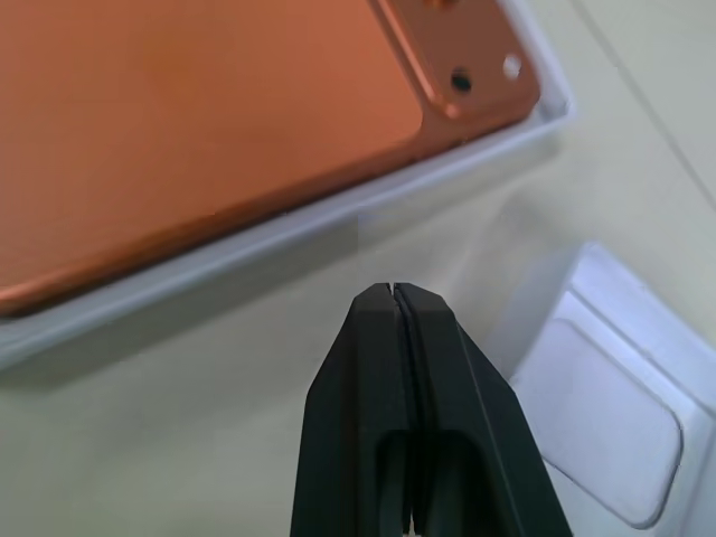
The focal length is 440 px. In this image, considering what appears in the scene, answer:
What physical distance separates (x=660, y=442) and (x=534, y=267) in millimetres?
85

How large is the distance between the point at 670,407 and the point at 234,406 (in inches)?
6.71

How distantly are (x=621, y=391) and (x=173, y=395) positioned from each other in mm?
160

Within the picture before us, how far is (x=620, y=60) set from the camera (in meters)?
0.215

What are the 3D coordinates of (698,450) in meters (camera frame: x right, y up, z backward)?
(0.133, -0.070, -0.168)

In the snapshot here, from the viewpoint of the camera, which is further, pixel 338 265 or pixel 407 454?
pixel 338 265

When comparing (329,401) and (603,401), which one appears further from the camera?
(603,401)

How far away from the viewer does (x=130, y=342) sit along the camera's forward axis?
0.110 m

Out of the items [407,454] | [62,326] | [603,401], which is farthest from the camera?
[603,401]

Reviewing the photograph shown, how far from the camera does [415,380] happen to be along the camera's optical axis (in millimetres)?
66

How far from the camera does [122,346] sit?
0.109m

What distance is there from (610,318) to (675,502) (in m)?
0.070

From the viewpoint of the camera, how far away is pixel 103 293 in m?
0.103

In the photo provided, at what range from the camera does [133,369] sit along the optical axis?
110 mm

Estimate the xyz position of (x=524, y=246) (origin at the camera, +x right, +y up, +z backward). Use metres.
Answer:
(0.065, 0.008, -0.167)

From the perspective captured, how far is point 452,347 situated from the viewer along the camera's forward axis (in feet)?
0.224

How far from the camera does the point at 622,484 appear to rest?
158 millimetres

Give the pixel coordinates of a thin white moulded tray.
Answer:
[610, 425]
